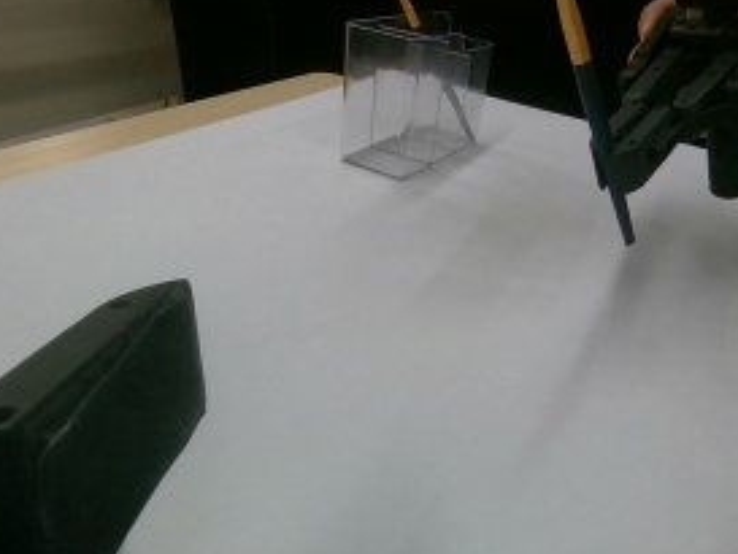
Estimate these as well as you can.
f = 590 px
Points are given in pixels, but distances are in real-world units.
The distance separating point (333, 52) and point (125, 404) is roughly 52.9 in.
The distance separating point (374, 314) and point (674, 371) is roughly 5.8 in.
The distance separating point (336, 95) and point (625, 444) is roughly 18.3 in.
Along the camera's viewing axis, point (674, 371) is 10.5 in out.
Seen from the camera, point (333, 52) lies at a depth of 51.6 in.
